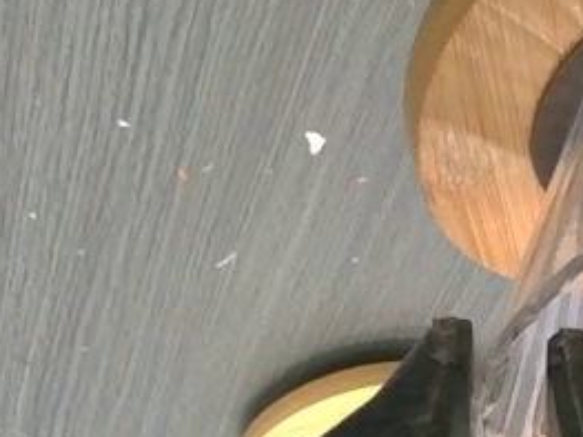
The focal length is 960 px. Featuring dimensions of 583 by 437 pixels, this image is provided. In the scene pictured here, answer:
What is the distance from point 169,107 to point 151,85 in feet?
0.033

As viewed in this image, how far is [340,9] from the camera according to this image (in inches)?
12.10

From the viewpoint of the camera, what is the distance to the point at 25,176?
340 millimetres

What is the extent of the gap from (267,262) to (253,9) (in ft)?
0.387

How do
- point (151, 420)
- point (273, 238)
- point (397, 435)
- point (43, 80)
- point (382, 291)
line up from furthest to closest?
point (151, 420)
point (382, 291)
point (273, 238)
point (43, 80)
point (397, 435)

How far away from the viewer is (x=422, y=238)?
391 mm

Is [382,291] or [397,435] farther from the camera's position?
[382,291]

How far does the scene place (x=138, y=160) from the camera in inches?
13.46

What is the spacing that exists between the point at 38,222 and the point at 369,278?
5.05 inches

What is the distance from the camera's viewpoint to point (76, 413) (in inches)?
17.34

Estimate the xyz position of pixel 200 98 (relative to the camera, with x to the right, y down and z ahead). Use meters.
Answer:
(-0.027, -0.039, 0.326)

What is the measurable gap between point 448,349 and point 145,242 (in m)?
0.260

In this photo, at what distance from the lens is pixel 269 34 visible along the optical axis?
0.311 m

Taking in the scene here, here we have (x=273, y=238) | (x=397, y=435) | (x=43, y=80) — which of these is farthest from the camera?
(x=273, y=238)

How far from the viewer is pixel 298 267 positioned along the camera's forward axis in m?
0.394

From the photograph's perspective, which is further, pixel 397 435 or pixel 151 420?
pixel 151 420

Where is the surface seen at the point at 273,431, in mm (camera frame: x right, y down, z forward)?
(-6, 93, 432)

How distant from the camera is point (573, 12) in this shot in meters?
0.143

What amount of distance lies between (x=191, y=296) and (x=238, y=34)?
125 millimetres

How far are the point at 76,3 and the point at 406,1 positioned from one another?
97 mm

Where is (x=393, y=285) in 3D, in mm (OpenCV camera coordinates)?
(44, 28, 411)

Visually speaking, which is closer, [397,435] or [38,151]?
[397,435]

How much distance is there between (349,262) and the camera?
0.397 metres
